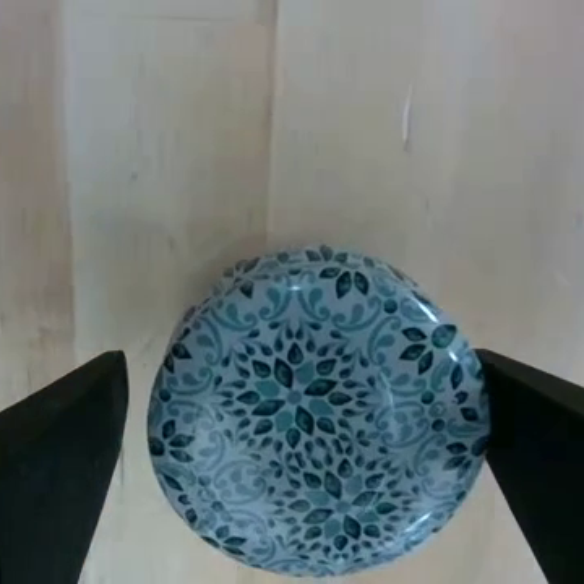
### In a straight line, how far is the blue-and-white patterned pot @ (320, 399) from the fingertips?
about 2.3 centimetres

